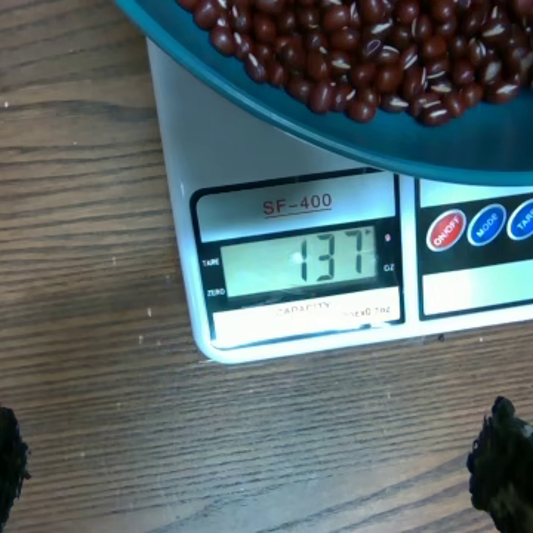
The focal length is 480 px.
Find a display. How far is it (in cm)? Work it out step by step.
Pixel: (324, 258)
Edges: (224, 272), (375, 251)
Apparent size = √((375 - 224)² + (272 - 251)²) = 152 px
Actual size ≈ 5.2 cm
Depth = focal length × actual size / apparent size = 480 × 5.2 / 152 = 16.4 cm
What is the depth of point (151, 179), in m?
0.172
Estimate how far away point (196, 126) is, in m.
0.150
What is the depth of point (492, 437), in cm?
9.6
